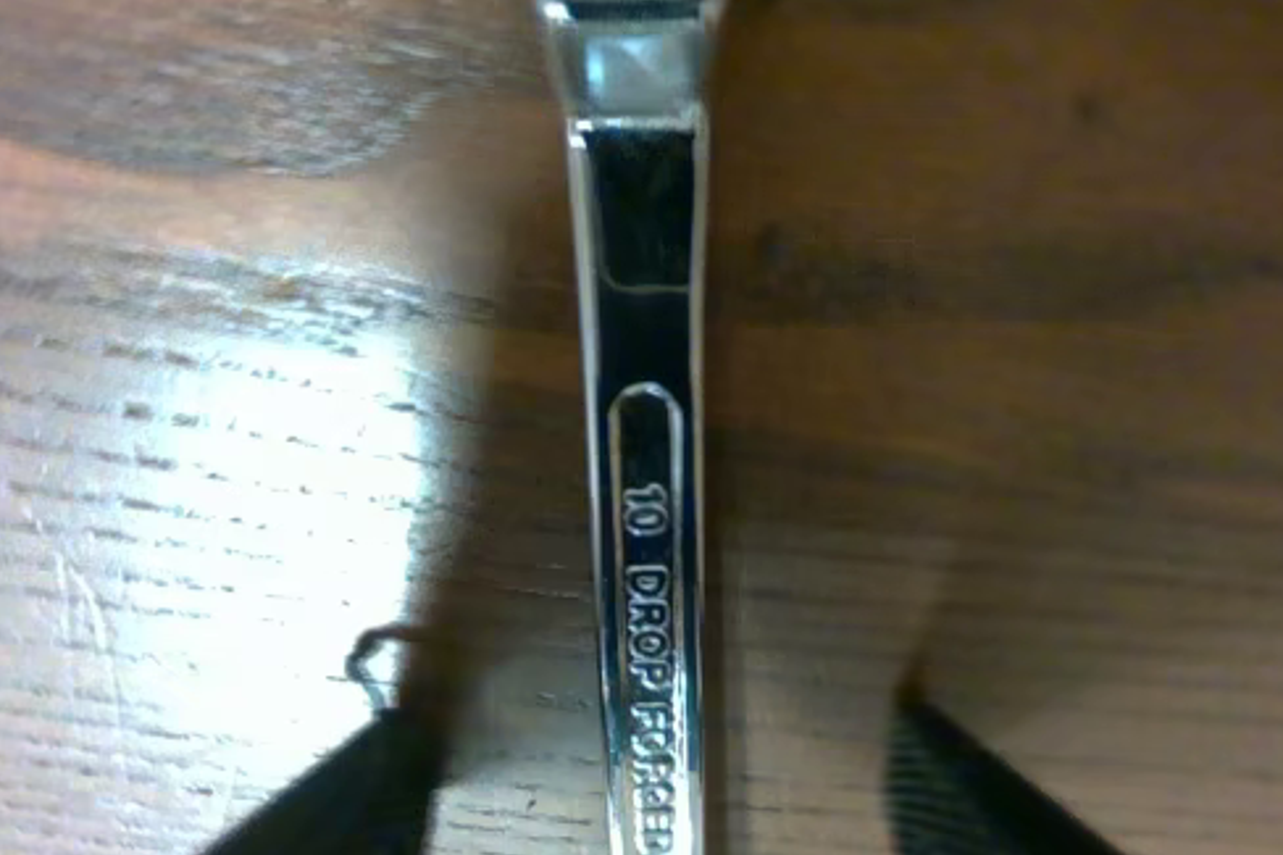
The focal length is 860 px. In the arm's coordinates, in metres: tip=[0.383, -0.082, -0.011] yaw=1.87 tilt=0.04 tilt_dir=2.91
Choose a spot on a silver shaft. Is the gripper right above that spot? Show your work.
Silver shaft: at (624, 35)
Spot straight below the gripper: (653, 775)
Gap right in the picture ≈ -0.001 m
Gap up in the picture ≈ 0.074 m
Picture right, in the arm's axes = (cos(yaw), sin(yaw)) = (cos(1.87), sin(1.87)) = (-0.295, 0.956)
Picture up, in the arm's axes = (-sin(yaw), cos(yaw)) = (-0.956, -0.295)
Move = gap right * picture right + gap up * picture up = -0.001 * (-0.295, 0.956) + 0.074 * (-0.956, -0.295) = (-0.070, -0.023) m
Goal = tip + move = (0.383, -0.082) + (-0.070, -0.023) = (0.313, -0.105) m
Distance to move = sqrt((-0.070)^2 + (-0.023)^2) = 0.074 m
Lined up (within 0.02 m)? 0.074 >= 0.02, so no
